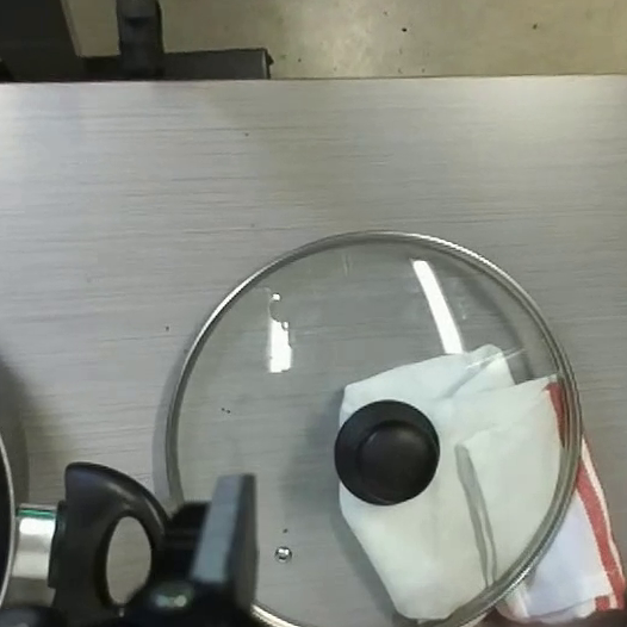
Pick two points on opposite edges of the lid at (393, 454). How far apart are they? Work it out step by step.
True size ~ 24.4 cm
Opposite edges: (261, 271), (497, 598)
Size in pixels = sqrt((497 - 261)**2 + (598 - 271)**2) = 403 px
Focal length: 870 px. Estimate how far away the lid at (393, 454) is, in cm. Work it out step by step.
Distance from the camera = focal length * true size / size in pixels = 870 * 24.4 / 403 = 52.7 cm
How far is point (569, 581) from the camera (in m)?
0.54
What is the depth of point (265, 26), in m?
1.28
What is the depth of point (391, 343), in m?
0.52
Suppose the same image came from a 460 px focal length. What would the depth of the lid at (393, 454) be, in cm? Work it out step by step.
Distance from the camera = focal length * true size / size in pixels = 460 * 24.4 / 403 = 27.9 cm
